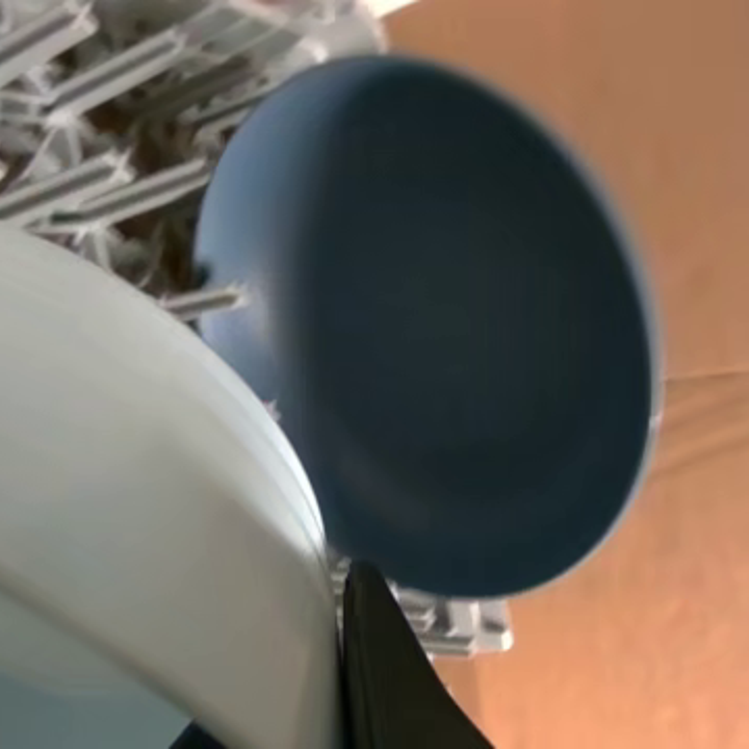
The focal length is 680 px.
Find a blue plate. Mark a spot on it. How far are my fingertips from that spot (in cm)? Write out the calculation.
Where the fingertips would meet: at (327, 619), depth ≈ 9.5 cm
Blue plate: at (440, 336), depth ≈ 27.3 cm
Forward = object depth − fingertip depth = 27.3 − 9.5 = 17.8 cm
Right of the fingertips ≈ 4.5 cm
Down from the fingertips ≈ -4.9 cm
Total distance = √(forward² + right² + down²) = √(17.8² + 4.5² + (-4.9)²) = 19.0 cm
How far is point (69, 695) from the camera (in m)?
0.125
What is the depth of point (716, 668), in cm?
60.0
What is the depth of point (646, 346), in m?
0.187
